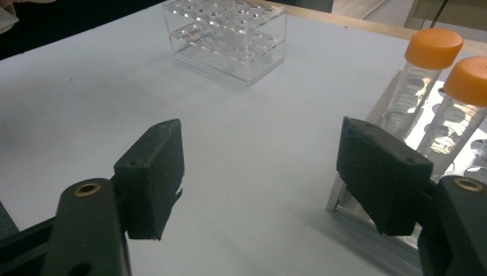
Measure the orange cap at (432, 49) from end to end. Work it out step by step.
True size: about 2.1 cm
Endpoints: (427, 68), (440, 28)
Size in the image = sqrt((440 - 427)^2 + (68 - 28)^2) = 42 px
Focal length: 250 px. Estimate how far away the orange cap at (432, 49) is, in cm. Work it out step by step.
Distance = focal length * true size / size in the image = 250 * 2.1 / 42 = 12.5 cm
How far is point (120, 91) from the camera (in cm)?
32.5
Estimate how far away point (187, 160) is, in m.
0.238
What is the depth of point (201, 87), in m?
0.321
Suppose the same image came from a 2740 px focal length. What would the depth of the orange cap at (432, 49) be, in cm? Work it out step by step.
Distance = focal length * true size / size in the image = 2740 * 2.1 / 42 = 137.0 cm
